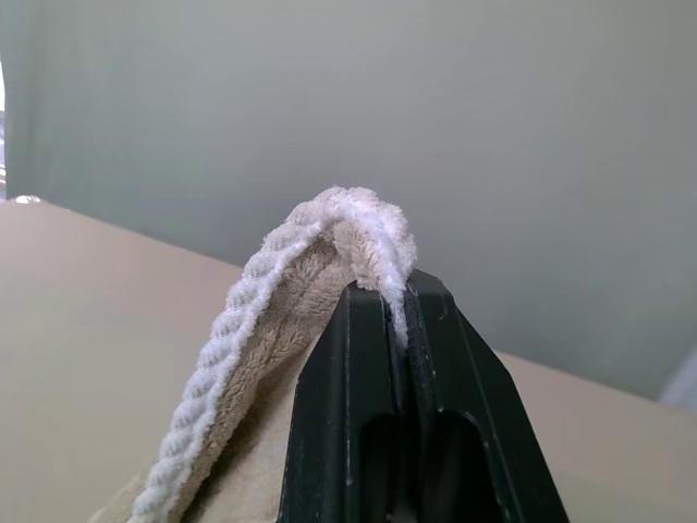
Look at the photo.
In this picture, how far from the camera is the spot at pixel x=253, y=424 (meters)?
0.107 m
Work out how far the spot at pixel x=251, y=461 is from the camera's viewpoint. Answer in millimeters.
103 mm
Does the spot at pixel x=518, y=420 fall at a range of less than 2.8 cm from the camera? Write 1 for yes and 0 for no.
0
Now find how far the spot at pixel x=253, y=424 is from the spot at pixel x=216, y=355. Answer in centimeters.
2.4 cm
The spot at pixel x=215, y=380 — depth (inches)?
3.7 in
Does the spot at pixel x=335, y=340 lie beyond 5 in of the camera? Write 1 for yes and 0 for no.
0
